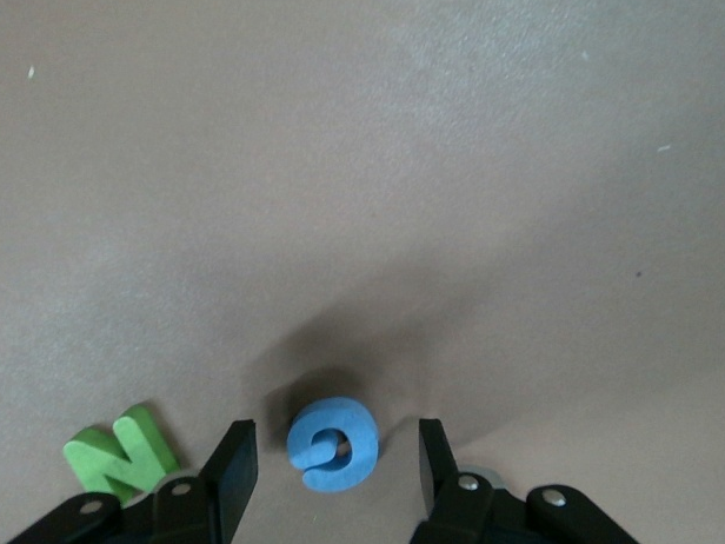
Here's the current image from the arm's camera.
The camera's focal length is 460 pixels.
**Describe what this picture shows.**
Two black gripper fingers reach in from the bottom over a plain greyish-beige surface, with a curled blue character between them and a green N-shaped piece to the left.

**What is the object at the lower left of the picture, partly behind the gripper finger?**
A green N-shaped letter

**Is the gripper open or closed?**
The gripper is open.

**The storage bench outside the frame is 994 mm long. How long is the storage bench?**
994 mm

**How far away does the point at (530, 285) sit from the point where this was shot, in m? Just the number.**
0.154

